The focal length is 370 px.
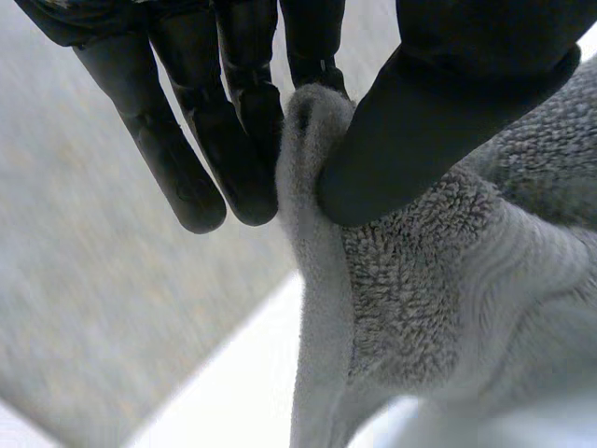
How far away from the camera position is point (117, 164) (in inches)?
22.83

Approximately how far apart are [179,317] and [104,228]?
0.188m

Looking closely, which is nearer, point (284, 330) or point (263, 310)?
point (284, 330)

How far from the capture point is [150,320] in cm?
60.1

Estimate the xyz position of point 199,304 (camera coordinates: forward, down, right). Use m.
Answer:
(0.623, 0.132, -0.171)

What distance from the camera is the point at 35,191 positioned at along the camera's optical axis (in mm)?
548

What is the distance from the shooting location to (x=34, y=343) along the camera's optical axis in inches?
21.74

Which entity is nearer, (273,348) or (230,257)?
(273,348)

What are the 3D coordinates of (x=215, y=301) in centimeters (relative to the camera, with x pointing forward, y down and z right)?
(63.1, 12.9, -14.5)

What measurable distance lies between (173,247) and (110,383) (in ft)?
0.780

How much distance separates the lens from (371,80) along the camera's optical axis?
71.1cm

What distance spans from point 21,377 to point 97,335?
116mm

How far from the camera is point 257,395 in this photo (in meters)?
0.433

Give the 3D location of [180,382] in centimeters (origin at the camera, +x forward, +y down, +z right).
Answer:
(61.7, 26.3, -20.1)

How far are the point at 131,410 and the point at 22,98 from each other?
20.22 inches

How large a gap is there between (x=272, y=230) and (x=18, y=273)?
397mm

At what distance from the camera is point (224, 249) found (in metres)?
0.634

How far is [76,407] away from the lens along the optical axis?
0.571 metres

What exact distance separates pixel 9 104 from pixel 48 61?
8.5 cm

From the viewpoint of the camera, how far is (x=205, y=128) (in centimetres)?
12.8
